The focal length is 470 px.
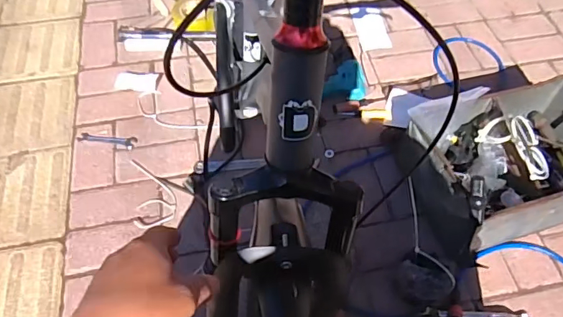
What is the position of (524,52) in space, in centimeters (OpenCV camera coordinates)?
(68.4, -29.8, 131.5)

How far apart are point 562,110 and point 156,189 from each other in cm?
95.7

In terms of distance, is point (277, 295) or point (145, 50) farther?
point (145, 50)

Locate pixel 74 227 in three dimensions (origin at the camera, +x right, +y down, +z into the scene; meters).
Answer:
(-0.442, 0.147, 1.022)

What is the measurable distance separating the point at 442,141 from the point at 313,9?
30.82 inches

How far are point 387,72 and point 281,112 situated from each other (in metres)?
0.93

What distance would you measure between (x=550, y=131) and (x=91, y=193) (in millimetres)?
1075

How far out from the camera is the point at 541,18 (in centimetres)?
138.8

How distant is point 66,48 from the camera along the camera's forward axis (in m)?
1.31

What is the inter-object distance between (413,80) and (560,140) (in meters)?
0.38

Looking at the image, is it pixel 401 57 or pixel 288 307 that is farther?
pixel 401 57

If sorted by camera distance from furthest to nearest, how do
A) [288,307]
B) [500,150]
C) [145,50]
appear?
[145,50]
[500,150]
[288,307]

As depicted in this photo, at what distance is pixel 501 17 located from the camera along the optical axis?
138.6 centimetres

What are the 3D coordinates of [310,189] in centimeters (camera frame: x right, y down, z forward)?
(2.9, 3.1, 47.4)

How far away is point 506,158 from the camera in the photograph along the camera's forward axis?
1.01 m

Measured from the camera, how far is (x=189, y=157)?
1.12 m

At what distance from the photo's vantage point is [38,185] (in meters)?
1.07

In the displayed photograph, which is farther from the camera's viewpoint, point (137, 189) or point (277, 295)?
point (137, 189)

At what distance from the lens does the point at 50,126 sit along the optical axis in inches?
45.82

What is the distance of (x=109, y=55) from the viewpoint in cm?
129.2

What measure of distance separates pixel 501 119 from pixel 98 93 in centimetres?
97.1

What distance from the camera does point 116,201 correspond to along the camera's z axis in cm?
106.0

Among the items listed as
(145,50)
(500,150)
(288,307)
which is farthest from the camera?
(145,50)
